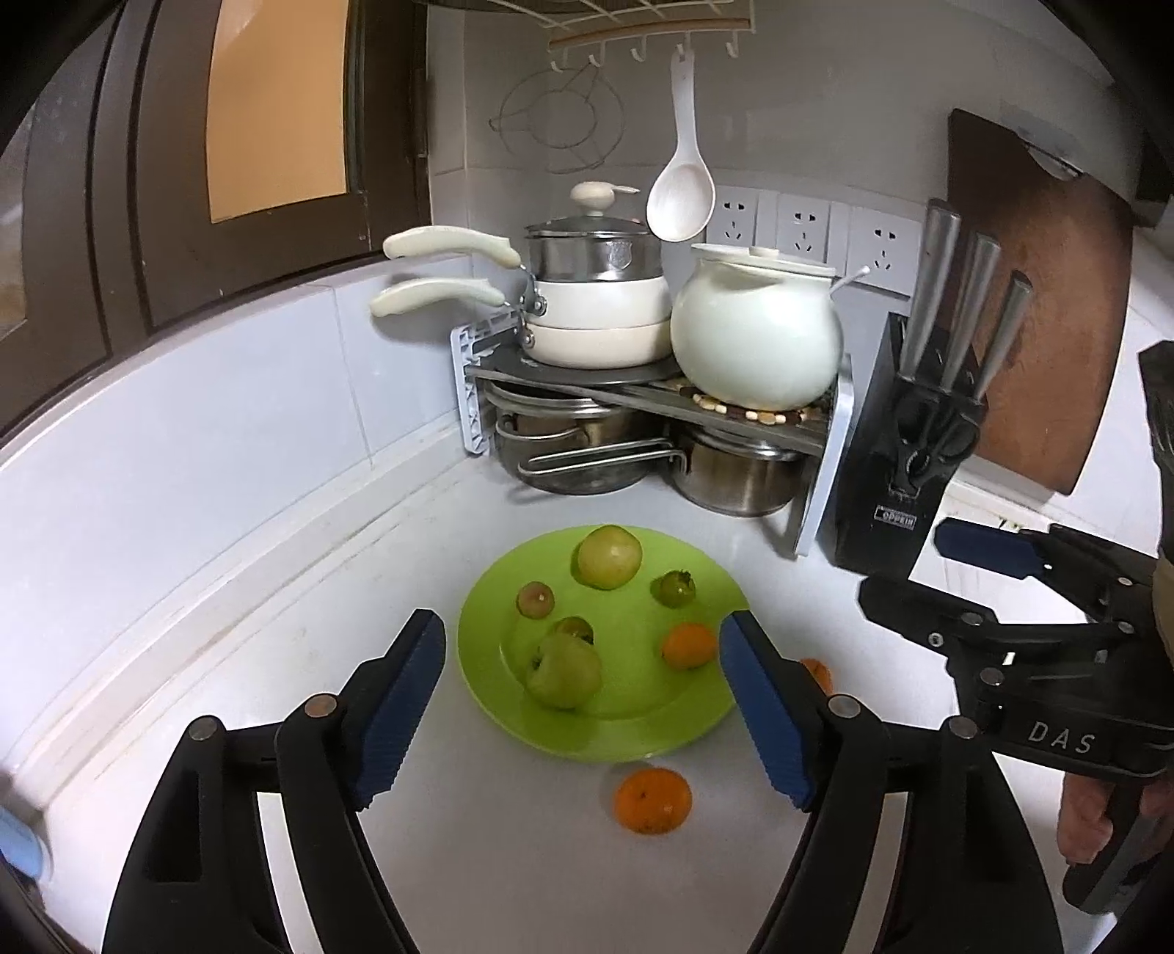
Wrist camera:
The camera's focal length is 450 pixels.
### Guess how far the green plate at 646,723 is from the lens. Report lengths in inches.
10.2 inches

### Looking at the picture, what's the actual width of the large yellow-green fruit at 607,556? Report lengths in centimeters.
5.0 centimeters

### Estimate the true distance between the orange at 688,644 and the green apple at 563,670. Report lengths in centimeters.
8.9 centimeters

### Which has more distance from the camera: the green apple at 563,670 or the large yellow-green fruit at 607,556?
the large yellow-green fruit

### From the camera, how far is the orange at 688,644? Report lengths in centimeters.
28.9 centimeters

